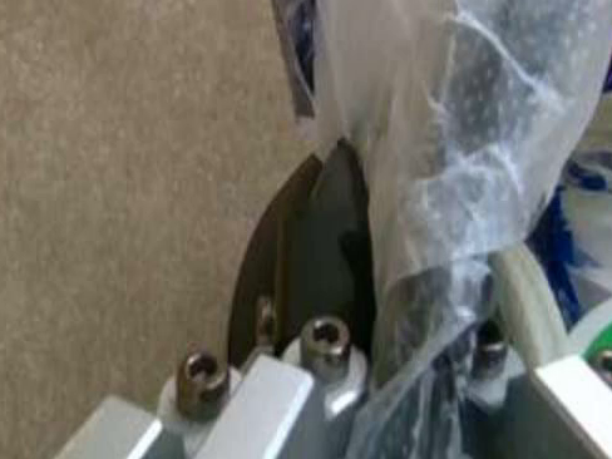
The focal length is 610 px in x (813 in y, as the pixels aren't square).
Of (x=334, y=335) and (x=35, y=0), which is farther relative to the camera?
(x=35, y=0)

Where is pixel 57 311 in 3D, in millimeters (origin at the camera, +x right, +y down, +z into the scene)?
(-166, 41, 407)

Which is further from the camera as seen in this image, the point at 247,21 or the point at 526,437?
the point at 247,21

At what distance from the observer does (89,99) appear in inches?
17.92

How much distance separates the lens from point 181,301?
433 mm

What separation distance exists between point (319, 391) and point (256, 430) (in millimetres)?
13

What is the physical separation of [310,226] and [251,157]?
14.29 inches

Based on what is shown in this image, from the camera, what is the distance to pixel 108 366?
1.336ft

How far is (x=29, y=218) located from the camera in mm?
418

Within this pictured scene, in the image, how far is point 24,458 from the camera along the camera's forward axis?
379mm

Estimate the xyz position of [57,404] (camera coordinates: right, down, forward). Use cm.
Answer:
(-15.9, 8.4, 39.2)

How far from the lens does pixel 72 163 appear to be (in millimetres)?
438

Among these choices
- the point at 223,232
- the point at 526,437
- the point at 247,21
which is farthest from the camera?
the point at 247,21

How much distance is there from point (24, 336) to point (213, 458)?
36.0 cm

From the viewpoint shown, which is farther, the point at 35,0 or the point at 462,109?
the point at 35,0

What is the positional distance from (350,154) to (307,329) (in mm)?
32

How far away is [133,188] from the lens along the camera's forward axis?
445 millimetres

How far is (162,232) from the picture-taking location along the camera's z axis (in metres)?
0.44

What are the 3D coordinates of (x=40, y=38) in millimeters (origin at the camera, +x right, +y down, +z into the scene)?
(-201, -109, 457)

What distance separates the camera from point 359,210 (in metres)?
0.12

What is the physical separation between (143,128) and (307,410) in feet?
1.30

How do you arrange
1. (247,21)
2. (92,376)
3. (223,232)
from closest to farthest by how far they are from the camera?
(92,376), (223,232), (247,21)

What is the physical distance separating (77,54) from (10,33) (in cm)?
4.9
